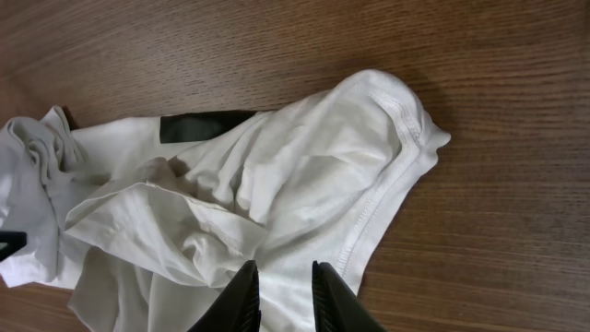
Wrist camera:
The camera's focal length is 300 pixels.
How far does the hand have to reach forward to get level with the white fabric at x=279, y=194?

~10 cm.

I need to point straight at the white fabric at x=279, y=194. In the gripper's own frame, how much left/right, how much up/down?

1 cm left, 3 cm down.

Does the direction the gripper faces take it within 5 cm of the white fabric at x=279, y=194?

Yes.

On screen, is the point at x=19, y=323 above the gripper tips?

No.

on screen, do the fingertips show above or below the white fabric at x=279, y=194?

Below.

